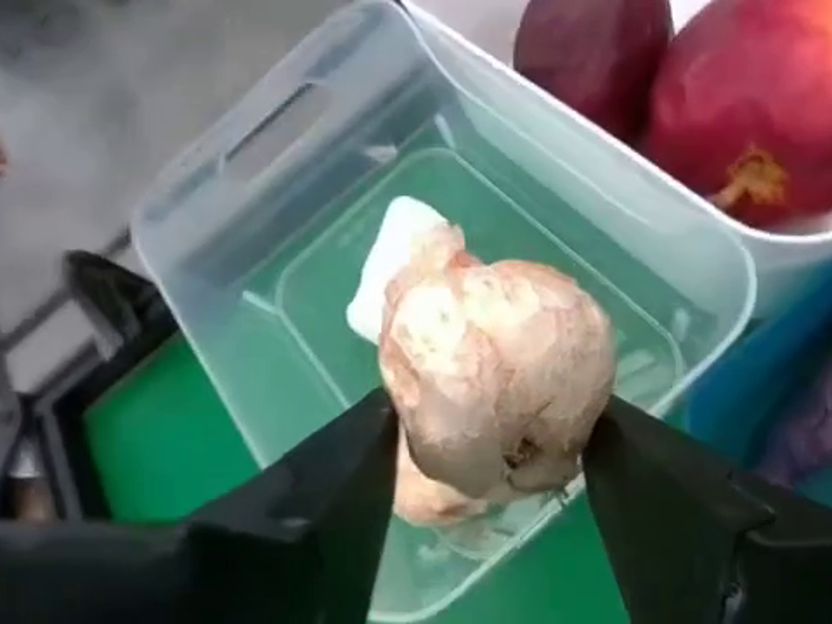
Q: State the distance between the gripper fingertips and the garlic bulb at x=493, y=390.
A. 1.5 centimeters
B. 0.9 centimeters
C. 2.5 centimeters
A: C
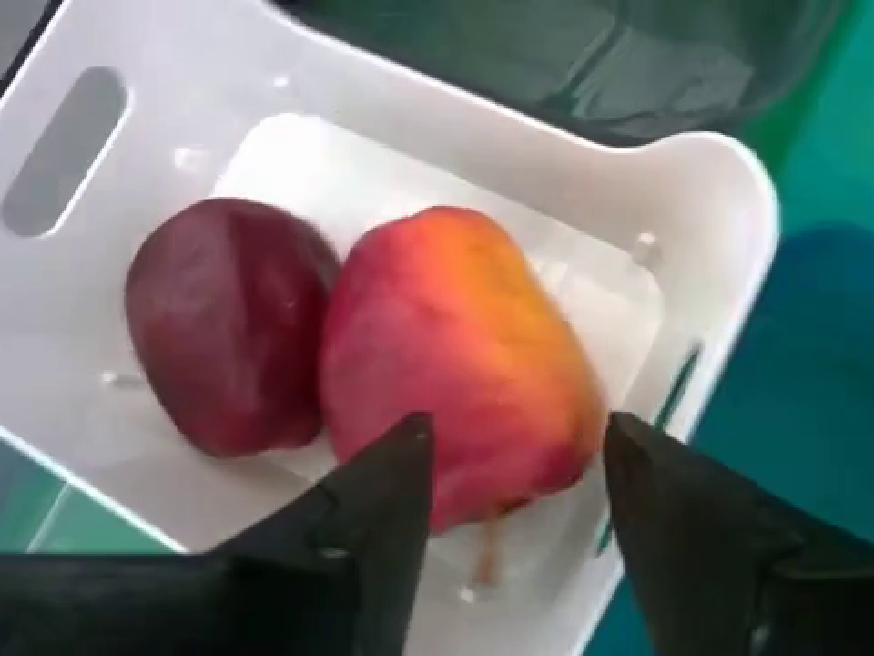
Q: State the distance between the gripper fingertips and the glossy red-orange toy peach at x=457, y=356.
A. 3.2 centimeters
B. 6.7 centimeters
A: A
